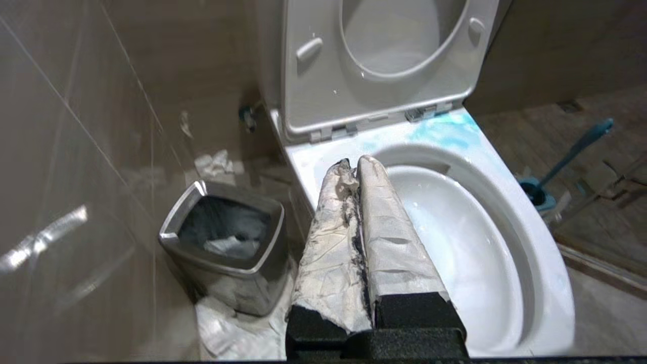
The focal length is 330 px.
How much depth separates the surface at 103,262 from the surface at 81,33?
Around 7.4cm, I think.
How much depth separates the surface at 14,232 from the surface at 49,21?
Around 13.5cm, I think.
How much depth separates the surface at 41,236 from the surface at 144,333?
Around 18.1cm, I think.
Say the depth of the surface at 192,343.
The camera is 75.7cm from the surface at 192,343.
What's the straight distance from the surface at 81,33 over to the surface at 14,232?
Just about 37.2cm.
